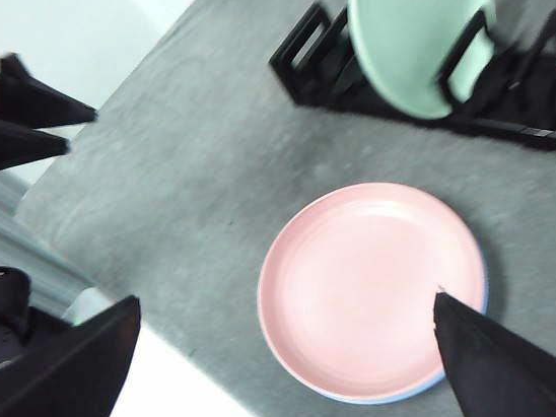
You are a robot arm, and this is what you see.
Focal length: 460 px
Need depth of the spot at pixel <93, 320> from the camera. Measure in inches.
It's about 4.2 inches away.
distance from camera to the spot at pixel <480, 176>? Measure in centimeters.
Close to 44.0 centimeters.
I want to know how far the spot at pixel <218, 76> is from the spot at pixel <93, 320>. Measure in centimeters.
About 70.5 centimeters.
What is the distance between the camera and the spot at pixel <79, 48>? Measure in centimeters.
The depth is 149.2 centimeters.
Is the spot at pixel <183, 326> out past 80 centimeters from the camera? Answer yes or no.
No.
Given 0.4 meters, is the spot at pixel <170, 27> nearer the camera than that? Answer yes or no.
No.
